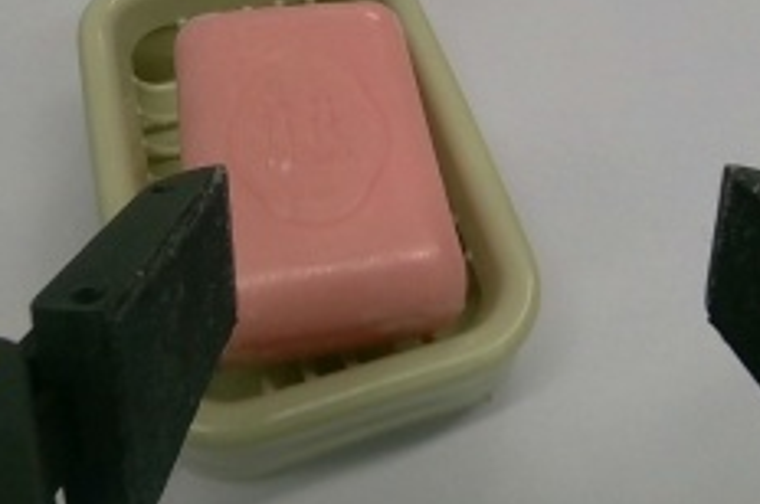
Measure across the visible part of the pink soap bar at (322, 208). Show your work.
True span ≈ 7.7 cm
Opposite edges: (279, 6), (353, 348)
Apparent span = √((353 − 279)² + (348 − 6)²) = 350 px
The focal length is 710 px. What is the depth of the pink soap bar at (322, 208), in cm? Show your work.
Distance = focal length × true span ÷ apparent span = 710 × 7.7 ÷ 350 = 15.6 cm
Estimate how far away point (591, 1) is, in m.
0.233
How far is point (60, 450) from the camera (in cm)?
6.9
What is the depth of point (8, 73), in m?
0.202
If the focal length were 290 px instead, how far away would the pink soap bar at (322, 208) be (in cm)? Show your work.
Distance = focal length × true span ÷ apparent span = 290 × 7.7 ÷ 350 = 6.4 cm
